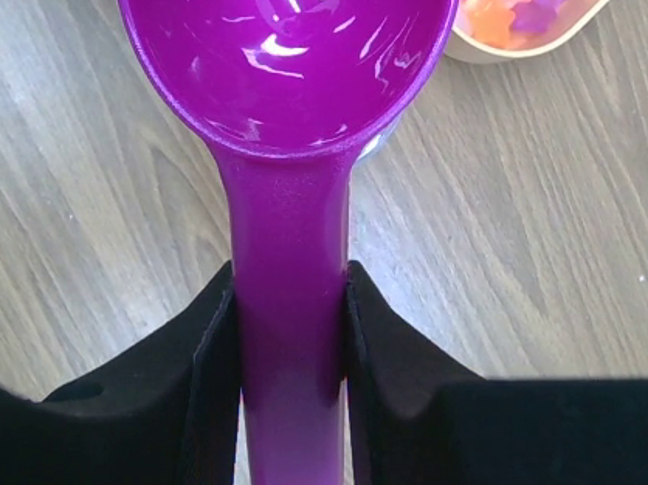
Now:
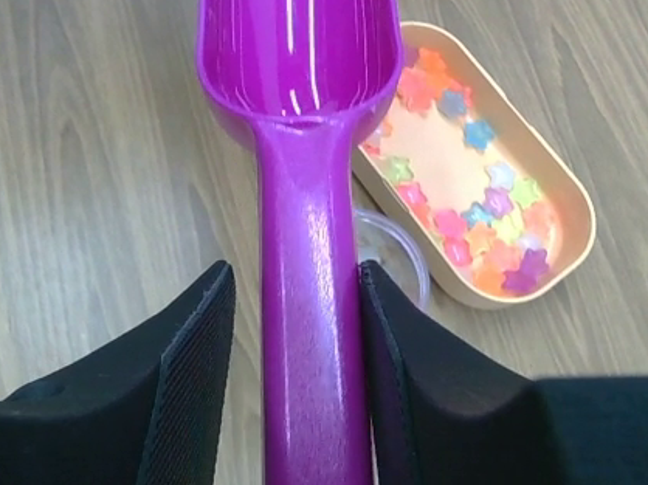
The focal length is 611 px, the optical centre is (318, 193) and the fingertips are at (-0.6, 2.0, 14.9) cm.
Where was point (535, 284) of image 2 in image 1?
[556, 20]
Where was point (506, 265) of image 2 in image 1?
out of view
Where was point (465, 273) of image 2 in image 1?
[461, 19]
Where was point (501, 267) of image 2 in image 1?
[508, 1]
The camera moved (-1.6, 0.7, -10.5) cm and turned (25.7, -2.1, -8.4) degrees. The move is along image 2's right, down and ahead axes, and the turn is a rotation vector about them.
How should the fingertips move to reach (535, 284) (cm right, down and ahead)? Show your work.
Match in image 1: (556, 20)
Lens distortion: small
Without the rotation = (556, 20) rotated by (-25.7, 2.1, 8.4) degrees = (582, 337)
Parallax in y = 337 − 284 = 53 px
Pixels from centre = 337 − 193 = 144 px
Depth = (focal length × move down − pixels from centre × move ahead) / parallax = (611 × 0.7 − 144 × (-10.5)) / 53 = (427.7 − (-1512)) / 53 = 1939.7 / 53 = 36.6 cm
Right of the camera = (x − centre x) × depth / focal length = (535 − 318) × 36.6 / 611 = 13.0 cm
Down from the camera = (y − centre y) × depth / focal length = (284 − 193) × 36.6 / 611 = 5.5 cm
Offset = (right, down, depth) − fingertips = (13.0, 5.5, 36.6) − (-0.6, 2.0, 14.9) = (13.6, 3.5, 21.7) cm
Would closing now pinch that exact spot? no
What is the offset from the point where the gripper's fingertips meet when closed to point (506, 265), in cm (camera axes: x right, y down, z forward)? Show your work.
Match in image 1: out of view, so can't triangulate
Estimated depth ≈ 38.4 cm
Right of the camera = (x − centre x) × depth / focal length = (506 − 318) × 38.4 / 611 = 11.8 cm
Down from the camera = (y − centre y) × depth / focal length = (265 − 193) × 38.4 / 611 = 4.5 cm
Offset = (right, down, depth) − fingertips = (11.8, 4.5, 38.4) − (-0.6, 2.0, 14.9) = (12.4, 2.5, 23.5) cm
Would closing now pinch that exact spot? no
